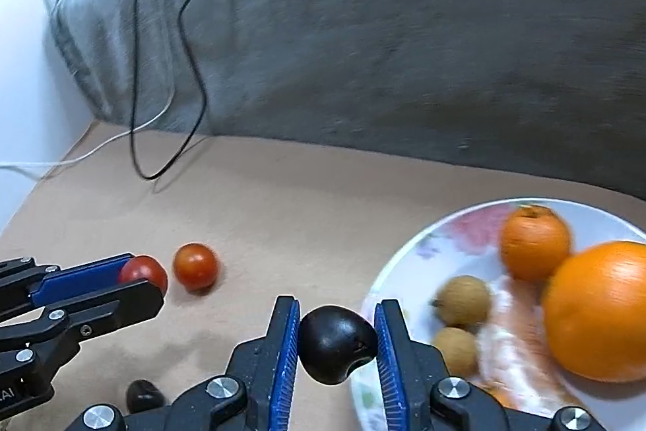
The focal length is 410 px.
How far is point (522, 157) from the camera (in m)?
0.262
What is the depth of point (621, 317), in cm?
12.6
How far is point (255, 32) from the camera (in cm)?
28.6
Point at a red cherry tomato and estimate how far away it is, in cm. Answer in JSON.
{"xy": [195, 265], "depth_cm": 24.8}
